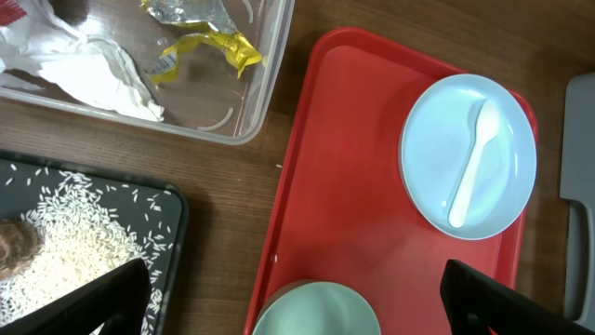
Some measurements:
[request] In image terms, is the white napkin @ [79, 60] left of the end effector? Write 1 for yes and 0 for no.
[reply] 1
[request] Gripper fingertips — closer to the black tray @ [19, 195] or the white spoon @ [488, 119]? Answer in a sentence.
[reply] Pretty sure it's the black tray.
[request] can u tell if the light blue plate @ [439, 130] is left or right of gripper
Tell me briefly.
[reply] Right.
[request] How far off is the light blue bowl @ [321, 308] from whoever took this picture? Measure in metres. Answer in a sentence.
[reply] It's about 0.295 m away.
[request] Give me the range from the camera to the white napkin. Measure in metres. Tell me briefly.
[reply] Approximately 0.238 m.
[request] Work out how much the end effector should move sideways and vertically to point at the light blue bowl @ [321, 308]. Measure in metres. Tell me briefly.
[reply] About 0.023 m right and 0.181 m down.
[request] Tool tip moves 0.63 m along its heading. Still short of the light blue plate @ [439, 130] afterwards? Write 1 for yes and 0 for no.
[reply] 0
